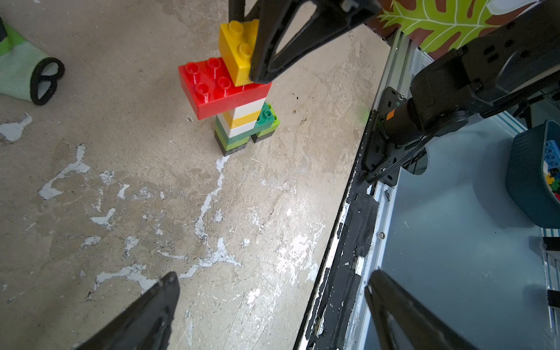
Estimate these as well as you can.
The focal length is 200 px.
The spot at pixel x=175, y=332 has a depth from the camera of 20.4 cm.
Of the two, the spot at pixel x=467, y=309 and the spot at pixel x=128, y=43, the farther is the spot at pixel x=467, y=309.
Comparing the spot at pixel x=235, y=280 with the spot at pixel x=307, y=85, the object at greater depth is the spot at pixel x=307, y=85.
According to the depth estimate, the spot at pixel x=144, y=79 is 26.1 cm from the camera.
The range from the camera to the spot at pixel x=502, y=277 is 38.7 cm.
